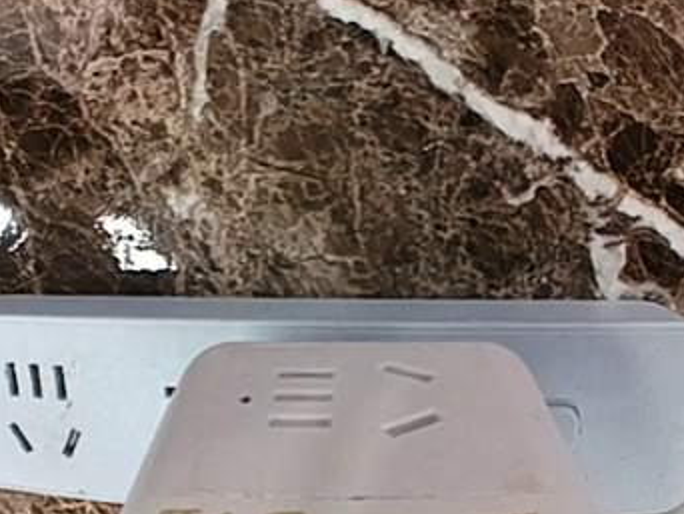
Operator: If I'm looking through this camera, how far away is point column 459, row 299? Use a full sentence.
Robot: Point column 459, row 299 appears at a camera distance of 15.4cm.
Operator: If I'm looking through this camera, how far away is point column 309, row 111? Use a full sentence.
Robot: Point column 309, row 111 appears at a camera distance of 15.0cm.
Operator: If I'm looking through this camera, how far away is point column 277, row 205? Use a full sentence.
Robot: Point column 277, row 205 appears at a camera distance of 15.4cm.
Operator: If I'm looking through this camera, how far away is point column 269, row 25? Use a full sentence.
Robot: Point column 269, row 25 appears at a camera distance of 14.8cm.
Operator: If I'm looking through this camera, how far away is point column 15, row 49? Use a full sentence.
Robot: Point column 15, row 49 appears at a camera distance of 15.4cm.
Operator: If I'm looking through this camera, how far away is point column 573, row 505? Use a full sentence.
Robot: Point column 573, row 505 appears at a camera distance of 7.0cm.
